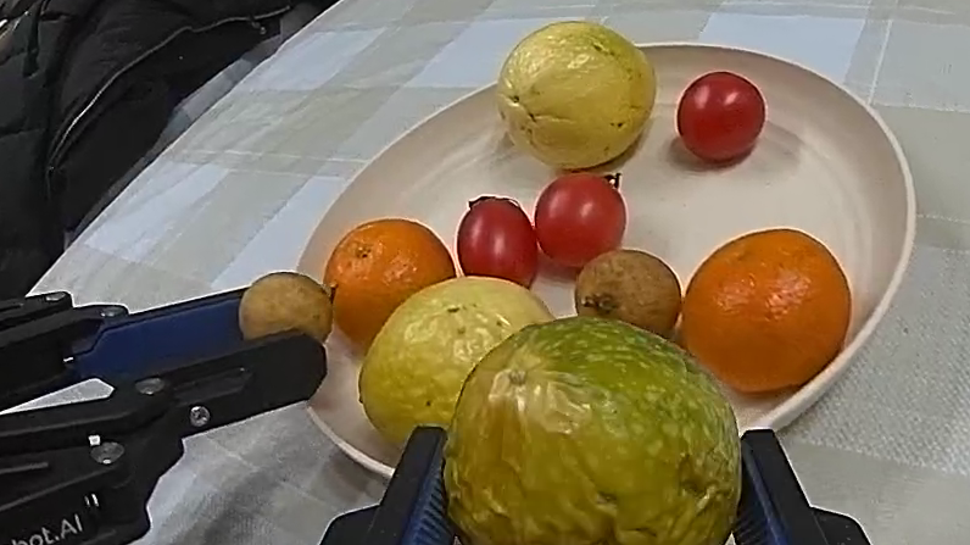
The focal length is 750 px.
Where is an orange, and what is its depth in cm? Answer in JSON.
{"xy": [764, 320], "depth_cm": 17.4}
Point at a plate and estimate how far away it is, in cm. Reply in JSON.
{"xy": [825, 171], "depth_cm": 24.2}
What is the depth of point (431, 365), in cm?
16.8
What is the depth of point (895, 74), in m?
0.285
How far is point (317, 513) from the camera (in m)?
0.203
